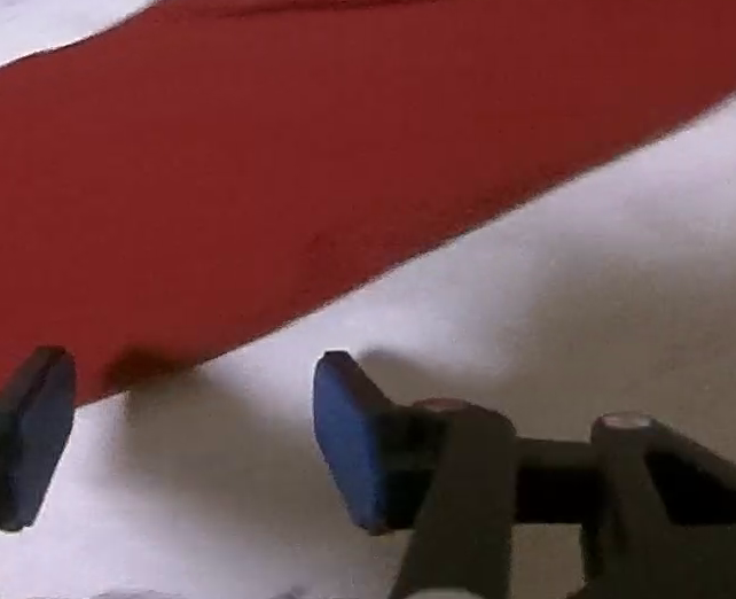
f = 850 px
Of the spot at pixel (155, 181) and the spot at pixel (517, 368), which lies nearer to the camera?
Answer:
the spot at pixel (517, 368)
What's the camera depth reading for the spot at pixel (15, 263), in m? A rough figure will do.
Answer:
0.21 m
What's the z-distance of the spot at pixel (690, 421) from the camera, in m? A rough figure will do.
Answer:
0.18 m
Tell me how far into the scene the spot at pixel (333, 265) sits, measured from the camera. (Unit: m) A rough figure will do.
Answer:
0.20 m
depth check: the spot at pixel (231, 433) vs the spot at pixel (662, 104), which is farther
Answer:
the spot at pixel (662, 104)
